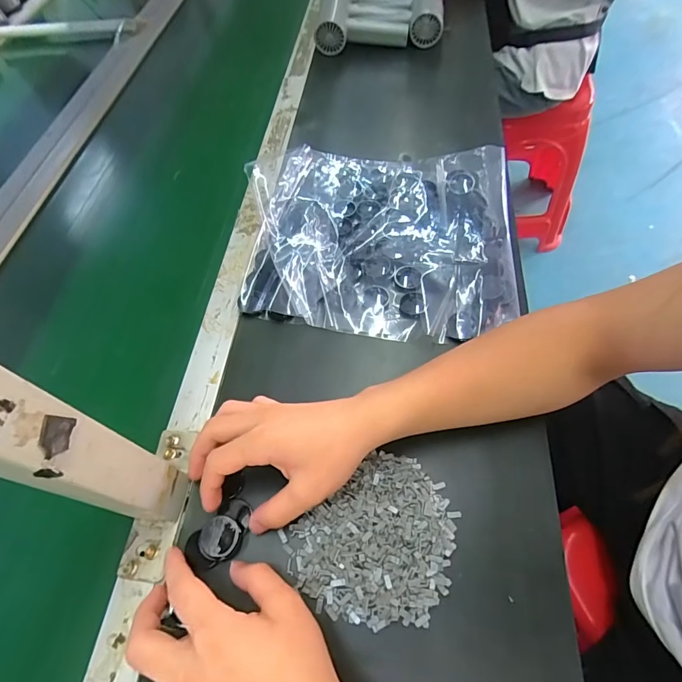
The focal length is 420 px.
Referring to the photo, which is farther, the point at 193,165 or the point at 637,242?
the point at 193,165

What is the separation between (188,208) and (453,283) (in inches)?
68.54

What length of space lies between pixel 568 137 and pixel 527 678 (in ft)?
3.793

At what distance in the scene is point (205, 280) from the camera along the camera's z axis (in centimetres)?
209.2

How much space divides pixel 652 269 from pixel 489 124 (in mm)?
718

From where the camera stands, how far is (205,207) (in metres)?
1.898

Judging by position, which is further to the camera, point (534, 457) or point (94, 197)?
point (94, 197)

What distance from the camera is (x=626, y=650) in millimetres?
465

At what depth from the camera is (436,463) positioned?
0.362m

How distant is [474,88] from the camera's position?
0.868 m

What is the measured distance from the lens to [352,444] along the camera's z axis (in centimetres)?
31.7

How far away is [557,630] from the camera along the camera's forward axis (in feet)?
0.986

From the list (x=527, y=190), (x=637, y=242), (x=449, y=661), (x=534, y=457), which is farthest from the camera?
(x=527, y=190)

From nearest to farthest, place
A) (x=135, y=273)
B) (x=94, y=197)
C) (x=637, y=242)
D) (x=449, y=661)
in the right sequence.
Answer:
(x=449, y=661), (x=637, y=242), (x=94, y=197), (x=135, y=273)

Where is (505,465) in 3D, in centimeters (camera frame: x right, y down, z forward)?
(14.1, 10.6, 35.9)

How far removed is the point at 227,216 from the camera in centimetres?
190.7

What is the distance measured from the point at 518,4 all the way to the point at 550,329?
2.725ft

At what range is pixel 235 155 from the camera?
1.668 m

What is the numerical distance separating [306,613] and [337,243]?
36.5 cm

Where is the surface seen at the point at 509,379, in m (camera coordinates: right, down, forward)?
(0.132, 0.030, 0.327)

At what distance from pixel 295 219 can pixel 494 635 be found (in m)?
0.440

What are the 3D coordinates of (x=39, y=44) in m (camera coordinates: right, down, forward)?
(-0.681, -0.669, 0.945)

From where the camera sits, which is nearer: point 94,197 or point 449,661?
point 449,661
